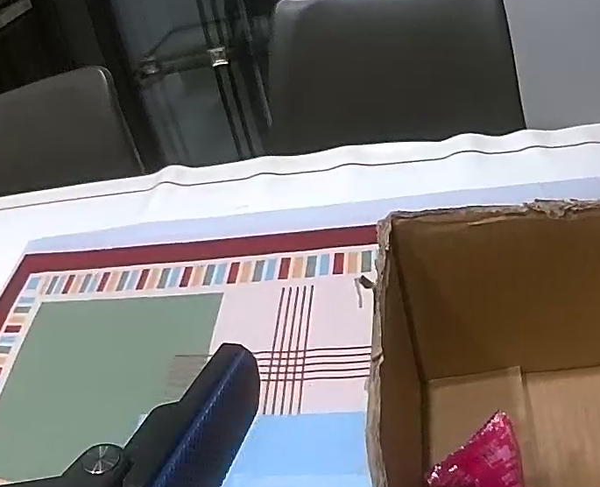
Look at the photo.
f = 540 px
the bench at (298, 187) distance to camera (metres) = 0.578
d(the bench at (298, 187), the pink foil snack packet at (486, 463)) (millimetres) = 382
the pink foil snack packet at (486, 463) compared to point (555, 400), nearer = pink foil snack packet at (486, 463)
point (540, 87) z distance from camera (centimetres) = 125.1
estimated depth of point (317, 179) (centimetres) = 58.2
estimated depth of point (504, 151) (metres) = 0.541
